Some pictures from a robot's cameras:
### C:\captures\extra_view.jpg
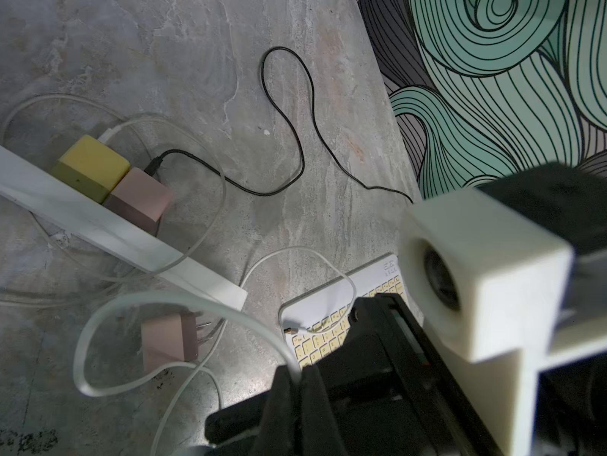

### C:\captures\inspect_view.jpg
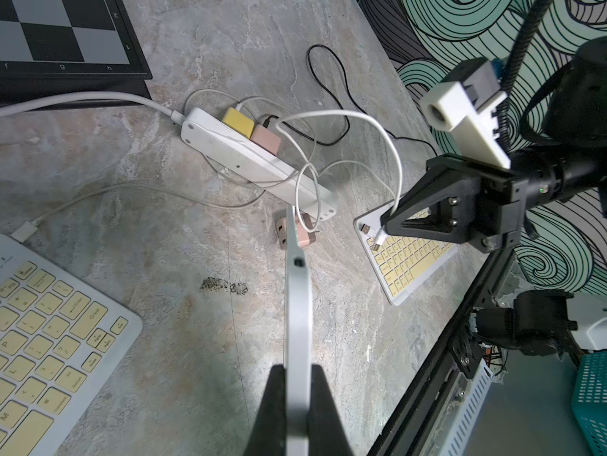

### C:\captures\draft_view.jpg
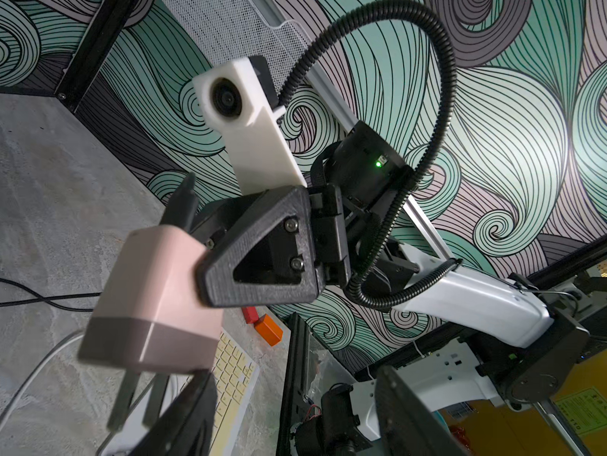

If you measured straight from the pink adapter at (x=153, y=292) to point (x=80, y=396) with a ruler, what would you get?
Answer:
Measured point to point, the pink adapter at (x=153, y=292) and point (x=80, y=396) are 31.7 centimetres apart.
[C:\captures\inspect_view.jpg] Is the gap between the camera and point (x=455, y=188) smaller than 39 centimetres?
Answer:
yes
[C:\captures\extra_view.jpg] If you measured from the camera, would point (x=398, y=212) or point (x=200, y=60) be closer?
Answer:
Of point (x=398, y=212) and point (x=200, y=60), the camera is closer to point (x=200, y=60).
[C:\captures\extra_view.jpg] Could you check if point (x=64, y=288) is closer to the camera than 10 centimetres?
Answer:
no
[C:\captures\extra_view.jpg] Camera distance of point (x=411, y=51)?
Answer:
Measured from the camera, point (x=411, y=51) is 54.0 centimetres away.
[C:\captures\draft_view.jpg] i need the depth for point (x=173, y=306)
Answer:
From where the picture was taken, point (x=173, y=306) is about 8.3 centimetres away.
